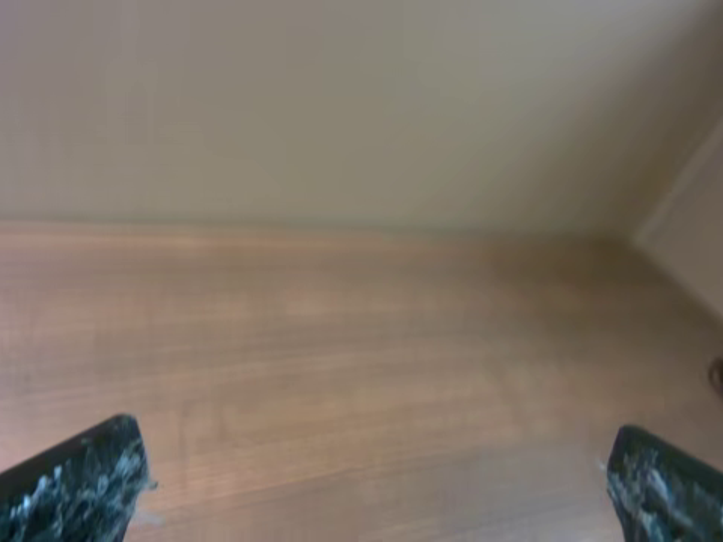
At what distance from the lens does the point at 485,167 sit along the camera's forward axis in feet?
2.597

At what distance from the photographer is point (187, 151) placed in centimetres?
61.8

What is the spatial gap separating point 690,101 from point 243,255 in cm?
81.5

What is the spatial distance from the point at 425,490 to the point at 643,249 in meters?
0.815

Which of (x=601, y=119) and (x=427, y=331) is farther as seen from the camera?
(x=601, y=119)

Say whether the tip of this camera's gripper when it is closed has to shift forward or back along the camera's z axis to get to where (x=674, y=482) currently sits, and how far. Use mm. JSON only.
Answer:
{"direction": "back", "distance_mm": 22}

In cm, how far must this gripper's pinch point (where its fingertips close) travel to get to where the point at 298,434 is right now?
40.2

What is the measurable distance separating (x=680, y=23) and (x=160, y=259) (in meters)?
0.827

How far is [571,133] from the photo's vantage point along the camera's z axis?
2.628 feet

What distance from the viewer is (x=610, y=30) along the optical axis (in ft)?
2.267

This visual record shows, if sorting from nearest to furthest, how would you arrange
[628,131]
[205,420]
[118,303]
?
[205,420], [118,303], [628,131]

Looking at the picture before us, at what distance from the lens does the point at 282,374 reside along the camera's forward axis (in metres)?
0.522

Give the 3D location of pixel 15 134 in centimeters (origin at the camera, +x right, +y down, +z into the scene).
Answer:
(-37.6, -14.9, 54.5)

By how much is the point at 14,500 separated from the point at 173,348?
476 mm

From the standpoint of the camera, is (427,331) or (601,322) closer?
(427,331)

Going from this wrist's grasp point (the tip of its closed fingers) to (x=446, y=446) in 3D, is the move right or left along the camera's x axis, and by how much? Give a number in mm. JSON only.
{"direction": "right", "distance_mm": 85}

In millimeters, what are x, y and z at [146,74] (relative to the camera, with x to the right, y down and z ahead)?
(-235, -215, 543)

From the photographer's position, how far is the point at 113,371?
18.75 inches

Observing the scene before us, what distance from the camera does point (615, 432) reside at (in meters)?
0.579

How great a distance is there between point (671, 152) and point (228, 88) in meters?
0.826

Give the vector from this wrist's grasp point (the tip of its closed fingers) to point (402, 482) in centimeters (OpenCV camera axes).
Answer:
(3.6, 16.6, 36.4)

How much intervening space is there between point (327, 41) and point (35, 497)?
591 mm

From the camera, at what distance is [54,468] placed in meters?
0.072

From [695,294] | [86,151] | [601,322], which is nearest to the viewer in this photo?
[86,151]

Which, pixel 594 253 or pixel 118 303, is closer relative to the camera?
pixel 118 303

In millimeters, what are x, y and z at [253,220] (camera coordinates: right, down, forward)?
(-156, -73, 718)

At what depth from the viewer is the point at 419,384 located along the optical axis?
1.834ft
